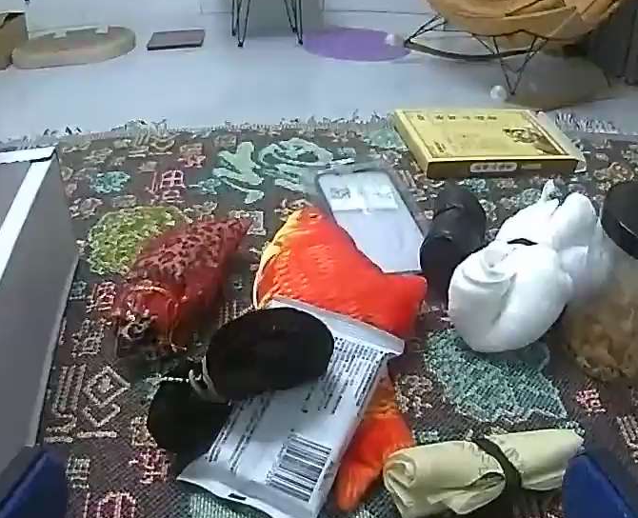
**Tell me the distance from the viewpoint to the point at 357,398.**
Approx. 319 mm

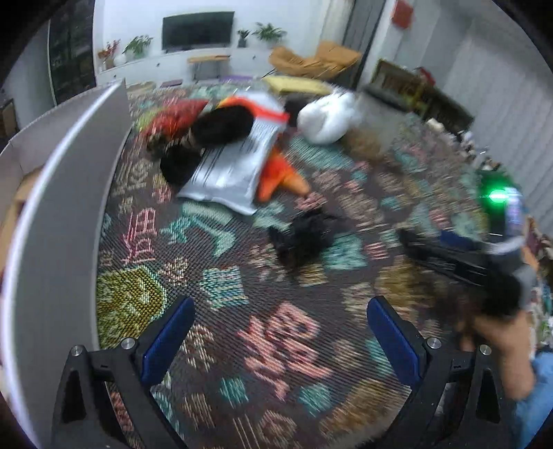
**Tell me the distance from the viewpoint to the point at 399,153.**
Approx. 382 mm

